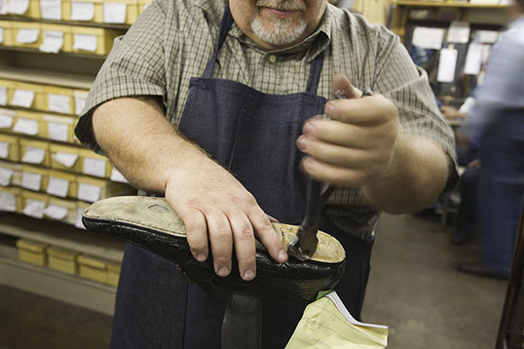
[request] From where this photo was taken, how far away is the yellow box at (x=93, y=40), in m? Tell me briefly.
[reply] About 2.42 m from the camera.
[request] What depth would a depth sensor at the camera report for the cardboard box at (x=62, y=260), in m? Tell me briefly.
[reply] 2.78 m.
